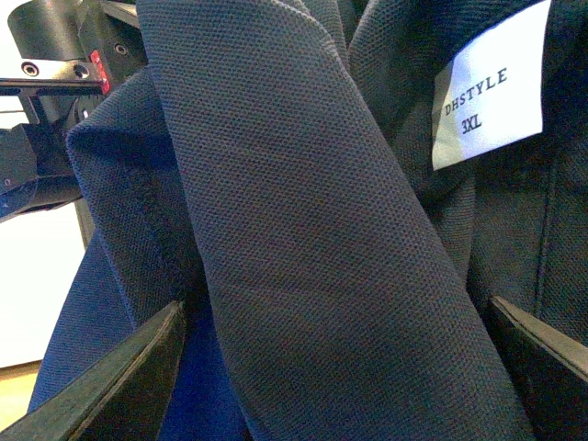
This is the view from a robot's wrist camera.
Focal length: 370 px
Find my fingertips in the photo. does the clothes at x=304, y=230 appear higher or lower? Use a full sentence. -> In the photo, the clothes at x=304, y=230 appears higher than the fingertips.
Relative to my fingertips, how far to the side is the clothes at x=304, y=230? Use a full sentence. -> Measured left/right from the fingertips, the clothes sit 0.006 meters to the left.
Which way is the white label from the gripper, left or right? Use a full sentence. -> The white label is positioned to the gripper's right.
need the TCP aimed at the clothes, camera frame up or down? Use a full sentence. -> To aim directly at the clothes, the end effector must shift, in its own camera frame, up.
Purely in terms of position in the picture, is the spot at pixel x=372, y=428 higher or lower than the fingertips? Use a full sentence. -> The spot at pixel x=372, y=428 is lower in the picture.
